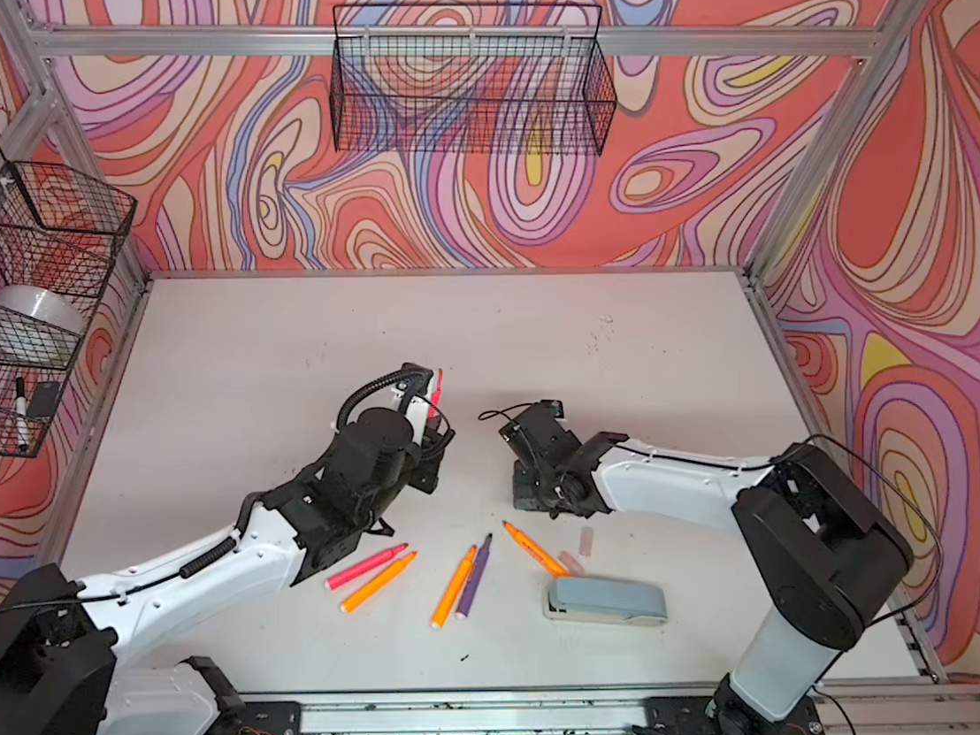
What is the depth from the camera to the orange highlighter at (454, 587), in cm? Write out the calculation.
Edges: (435, 629), (474, 545)
True span ≈ 12.0 cm
Span in pixels = √((474 - 435)² + (629 - 545)²) = 93 px
Focal length ≈ 650 px
Distance = focal length × true span / span in pixels = 650 × 12.0 / 93 = 83.9 cm
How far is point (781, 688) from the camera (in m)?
0.598
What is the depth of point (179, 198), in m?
1.140
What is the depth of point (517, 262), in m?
1.272
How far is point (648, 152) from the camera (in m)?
1.105
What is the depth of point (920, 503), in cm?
87.8
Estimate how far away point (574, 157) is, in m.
1.118
